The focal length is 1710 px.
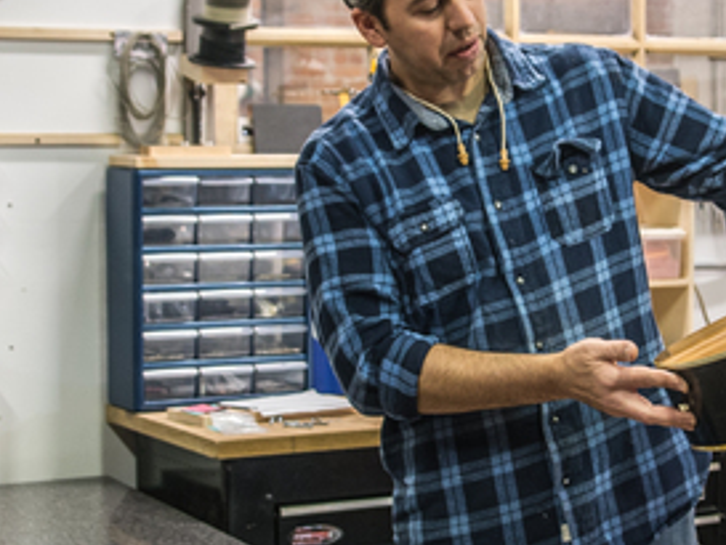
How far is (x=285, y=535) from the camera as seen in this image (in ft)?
12.2

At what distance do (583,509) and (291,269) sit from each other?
2.17 meters

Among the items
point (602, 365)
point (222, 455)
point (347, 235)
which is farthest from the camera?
point (222, 455)

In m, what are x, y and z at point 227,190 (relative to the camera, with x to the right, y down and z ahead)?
(-0.32, -0.19, 4.14)

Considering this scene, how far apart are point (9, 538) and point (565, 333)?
1.69 metres

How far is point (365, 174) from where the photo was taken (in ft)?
7.23

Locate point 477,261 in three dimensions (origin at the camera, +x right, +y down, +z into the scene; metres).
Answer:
(0.15, -0.01, 2.19)

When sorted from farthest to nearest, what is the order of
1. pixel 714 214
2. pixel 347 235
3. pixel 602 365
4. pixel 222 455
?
1. pixel 714 214
2. pixel 222 455
3. pixel 347 235
4. pixel 602 365

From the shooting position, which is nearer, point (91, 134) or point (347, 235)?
point (347, 235)

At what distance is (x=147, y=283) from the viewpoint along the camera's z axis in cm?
408

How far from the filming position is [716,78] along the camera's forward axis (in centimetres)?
516

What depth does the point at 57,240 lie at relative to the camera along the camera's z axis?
4.26 meters

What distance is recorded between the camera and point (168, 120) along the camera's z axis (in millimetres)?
4293

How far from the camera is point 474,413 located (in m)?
2.14

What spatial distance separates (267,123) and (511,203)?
211cm

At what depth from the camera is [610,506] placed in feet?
6.91

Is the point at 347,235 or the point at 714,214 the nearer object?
the point at 347,235

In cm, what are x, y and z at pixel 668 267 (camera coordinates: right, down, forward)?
(82, -2, 455)

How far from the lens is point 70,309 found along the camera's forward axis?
4.27m

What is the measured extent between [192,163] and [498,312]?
2.01 m

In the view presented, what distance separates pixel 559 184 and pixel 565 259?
10cm

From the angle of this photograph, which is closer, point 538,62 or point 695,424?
point 695,424

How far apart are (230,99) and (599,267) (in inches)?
92.7
